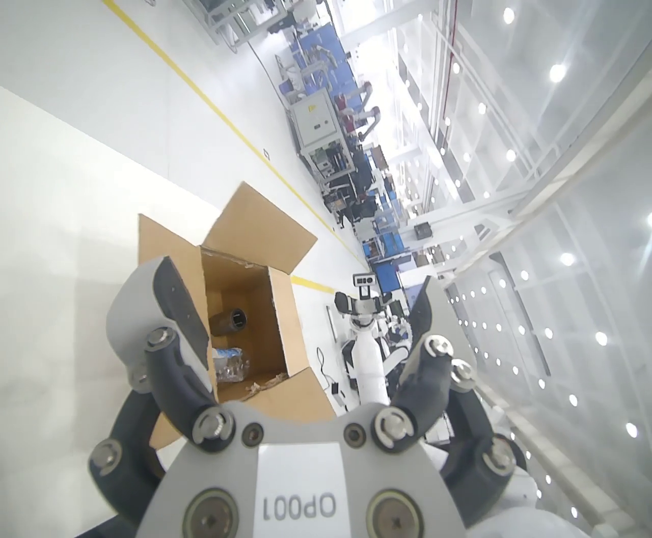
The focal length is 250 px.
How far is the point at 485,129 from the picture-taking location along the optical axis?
19.711ft

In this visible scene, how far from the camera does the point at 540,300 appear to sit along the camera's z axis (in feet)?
21.20

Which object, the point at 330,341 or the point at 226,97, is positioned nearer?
the point at 226,97

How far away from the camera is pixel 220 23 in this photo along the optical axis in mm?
2472

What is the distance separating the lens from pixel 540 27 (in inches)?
145.51

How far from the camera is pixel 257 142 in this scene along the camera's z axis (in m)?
2.83

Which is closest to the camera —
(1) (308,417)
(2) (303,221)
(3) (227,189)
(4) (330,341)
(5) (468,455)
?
(5) (468,455)

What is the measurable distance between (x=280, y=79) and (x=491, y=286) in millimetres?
8106

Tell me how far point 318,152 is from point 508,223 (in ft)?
18.11

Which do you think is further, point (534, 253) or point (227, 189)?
point (534, 253)

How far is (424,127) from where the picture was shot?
7.13 m

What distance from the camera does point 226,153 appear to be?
82.73 inches

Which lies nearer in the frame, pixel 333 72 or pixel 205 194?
pixel 205 194

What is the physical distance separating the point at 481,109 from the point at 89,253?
8227mm

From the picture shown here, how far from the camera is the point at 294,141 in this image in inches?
172.51

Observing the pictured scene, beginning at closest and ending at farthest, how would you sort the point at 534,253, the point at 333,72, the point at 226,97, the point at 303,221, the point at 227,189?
1. the point at 227,189
2. the point at 226,97
3. the point at 303,221
4. the point at 333,72
5. the point at 534,253

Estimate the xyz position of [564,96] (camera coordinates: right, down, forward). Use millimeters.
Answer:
(4657, -3067, 3937)

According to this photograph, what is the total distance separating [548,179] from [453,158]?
3.05 meters

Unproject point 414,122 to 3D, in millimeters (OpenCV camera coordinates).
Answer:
(3127, -4258, 7108)

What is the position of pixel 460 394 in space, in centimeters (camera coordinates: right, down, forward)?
(4.9, 4.2, 7.7)

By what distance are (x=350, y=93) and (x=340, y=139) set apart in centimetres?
118.8

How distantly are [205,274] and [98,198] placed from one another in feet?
0.72

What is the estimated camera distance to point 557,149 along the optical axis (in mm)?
4557
